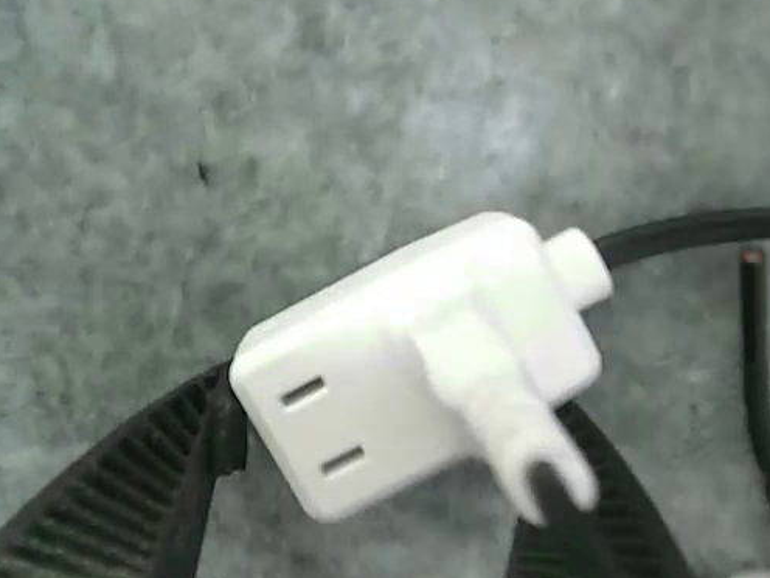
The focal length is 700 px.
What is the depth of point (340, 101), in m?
0.114
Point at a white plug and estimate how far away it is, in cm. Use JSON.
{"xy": [440, 356], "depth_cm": 10.2}
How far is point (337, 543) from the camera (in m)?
0.130
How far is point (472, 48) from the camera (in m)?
0.111
